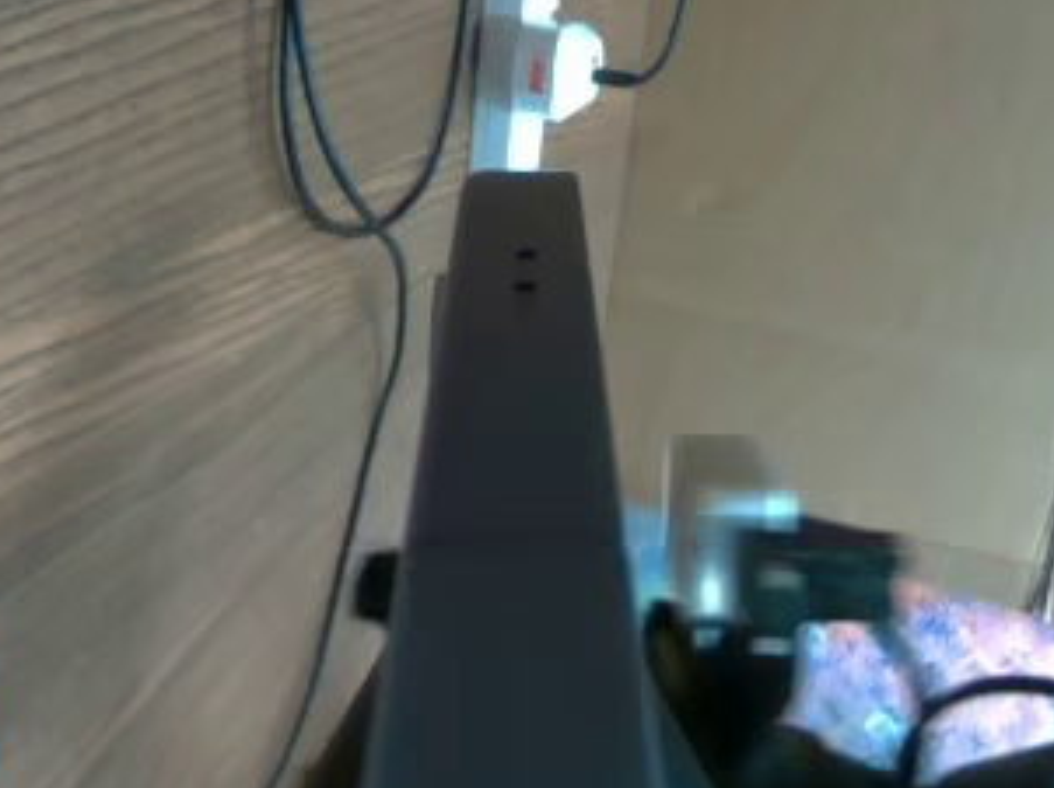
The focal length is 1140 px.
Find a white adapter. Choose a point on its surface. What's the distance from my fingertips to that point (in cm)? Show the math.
Where the fingertips would meet: at (520, 684), depth ≈ 9.5 cm
White adapter: at (541, 54), depth ≈ 59.7 cm
Ahead = object depth - fingertip depth = 59.7 - 9.5 = 50.2 cm
Right of the fingertips ≈ 0.6 cm
Down from the fingertips ≈ -15.3 cm
Total distance = sqrt(ahead^2 + right^2 + down^2) = sqrt(50.2^2 + 0.6^2 + (-15.3)^2) = 52.5 cm
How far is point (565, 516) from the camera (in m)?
0.086
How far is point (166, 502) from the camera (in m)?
0.417
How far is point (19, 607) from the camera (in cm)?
35.1
